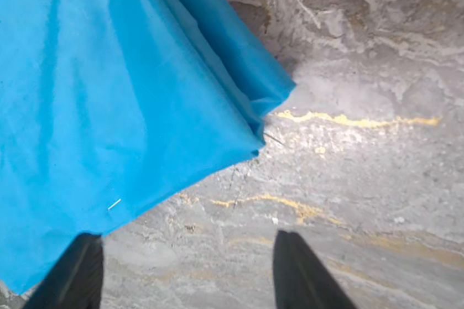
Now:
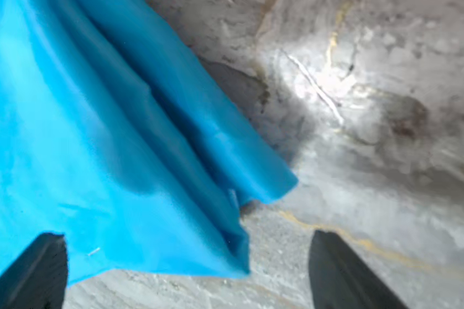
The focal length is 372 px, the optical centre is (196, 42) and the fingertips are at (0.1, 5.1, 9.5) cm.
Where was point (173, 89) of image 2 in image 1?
[212, 23]
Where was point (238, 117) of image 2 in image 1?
[253, 38]
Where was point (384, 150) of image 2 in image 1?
[346, 39]
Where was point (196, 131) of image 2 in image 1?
[228, 53]
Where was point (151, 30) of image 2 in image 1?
out of view
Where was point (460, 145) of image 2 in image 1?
[389, 22]
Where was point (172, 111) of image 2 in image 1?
[211, 41]
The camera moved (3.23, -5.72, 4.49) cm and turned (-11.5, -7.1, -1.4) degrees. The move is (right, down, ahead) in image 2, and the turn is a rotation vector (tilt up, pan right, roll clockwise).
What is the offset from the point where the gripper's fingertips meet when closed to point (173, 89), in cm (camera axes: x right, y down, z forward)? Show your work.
In image 1: (212, 23)
Lens distortion: small
With the camera's turn undone = (212, 23) rotated by (11.5, 7.1, 1.4) degrees = (261, -54)
Disparity in y = -54 − 89 = -143 px
Pixels from centre = -54 − 42 = -96 px
Depth = (focal length × move down − pixels from centre × move ahead) / disparity = (372 × (-5.72) − (-96) × 4.49) / (-143) = (-2127.84 − (-431.04)) / (-143) = -1696.8 / (-143) = 11.9 cm
Right of the camera = (x − centre x) × depth / focal length = (173 − 196) × 11.9 / 372 = -0.7 cm
Down from the camera = (y − centre y) × depth / focal length = (89 − 42) × 11.9 / 372 = 1.5 cm
From the fingertips = (right, down, depth) − fingertips = (-0.7, 1.5, 11.9) − (0.1, 5.1, 9.5) = (-0.8, -3.6, 2.4) cm
Between the fingers? no
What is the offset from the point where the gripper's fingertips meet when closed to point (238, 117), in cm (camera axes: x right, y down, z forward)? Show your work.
In image 1: (253, 38)
Lens distortion: small
With the camera's turn undone = (253, 38) rotated by (11.5, 7.1, 1.4) degrees = (304, -37)
Disparity in y = -37 − 117 = -154 px
Pixels from centre = -37 − 42 = -79 px
Depth = (focal length × move down − pixels from centre × move ahead) / disparity = (372 × (-5.72) − (-79) × 4.49) / (-154) = (-2127.84 − (-354.71)) / (-154) = -1773.13 / (-154) = 11.5 cm
Right of the camera = (x − centre x) × depth / focal length = (238 − 196) × 11.5 / 372 = 1.3 cm
Down from the camera = (y − centre y) × depth / focal length = (117 − 42) × 11.5 / 372 = 2.3 cm
From the fingertips = (right, down, depth) − fingertips = (1.3, 2.3, 11.5) − (0.1, 5.1, 9.5) = (1.2, -2.8, 2.0) cm
Between the fingers? no
